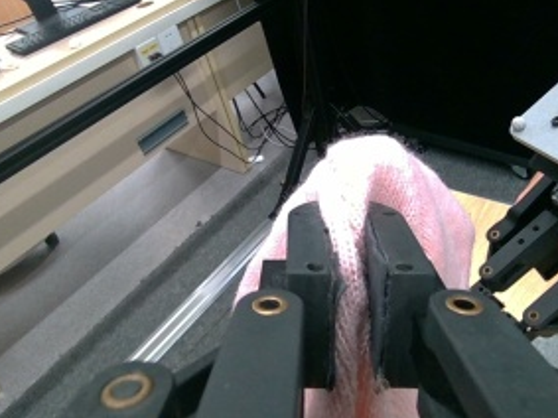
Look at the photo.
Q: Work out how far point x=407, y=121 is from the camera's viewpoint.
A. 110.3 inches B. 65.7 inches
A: B. 65.7 inches
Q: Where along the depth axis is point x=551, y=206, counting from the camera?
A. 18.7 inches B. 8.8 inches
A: B. 8.8 inches
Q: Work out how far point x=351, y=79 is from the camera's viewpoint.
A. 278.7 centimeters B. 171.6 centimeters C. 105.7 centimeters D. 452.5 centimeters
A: B. 171.6 centimeters
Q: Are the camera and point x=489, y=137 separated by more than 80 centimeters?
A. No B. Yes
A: B. Yes
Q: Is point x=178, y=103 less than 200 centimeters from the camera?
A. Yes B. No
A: A. Yes
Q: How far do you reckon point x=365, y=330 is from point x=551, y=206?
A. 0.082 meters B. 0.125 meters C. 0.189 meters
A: C. 0.189 meters
